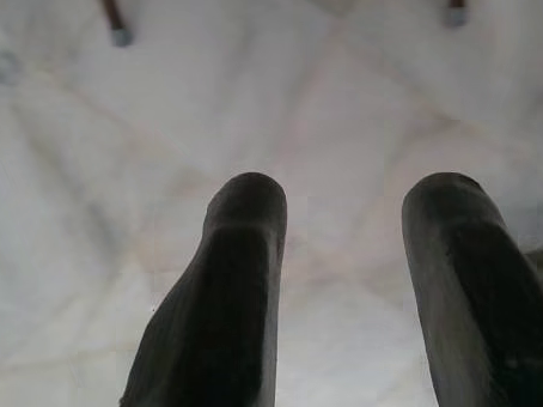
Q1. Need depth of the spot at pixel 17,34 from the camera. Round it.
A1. ~75 centimeters

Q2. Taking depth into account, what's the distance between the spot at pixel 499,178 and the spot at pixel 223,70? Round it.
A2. ~38 centimeters

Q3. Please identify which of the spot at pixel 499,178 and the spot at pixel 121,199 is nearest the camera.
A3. The spot at pixel 499,178

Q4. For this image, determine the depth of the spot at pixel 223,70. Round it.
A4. ~65 centimeters

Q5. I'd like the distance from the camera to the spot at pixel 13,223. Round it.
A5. ~76 centimeters

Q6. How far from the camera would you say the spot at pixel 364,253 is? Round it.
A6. ~62 centimeters

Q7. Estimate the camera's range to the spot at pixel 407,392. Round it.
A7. ~62 centimeters

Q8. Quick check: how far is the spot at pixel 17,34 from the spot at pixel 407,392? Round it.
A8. ~75 centimeters

